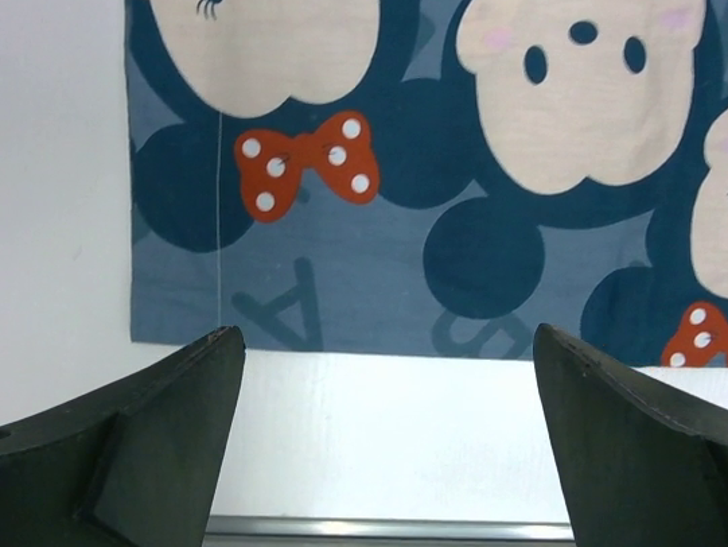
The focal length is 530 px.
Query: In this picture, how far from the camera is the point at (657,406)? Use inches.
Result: 3.4 in
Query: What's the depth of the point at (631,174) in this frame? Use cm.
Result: 29.8 cm
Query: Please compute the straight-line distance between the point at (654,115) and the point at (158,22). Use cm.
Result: 27.8 cm
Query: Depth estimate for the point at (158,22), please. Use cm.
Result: 27.8 cm
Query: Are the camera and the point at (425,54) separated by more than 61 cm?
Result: No
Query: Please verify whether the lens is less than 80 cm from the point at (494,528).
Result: Yes
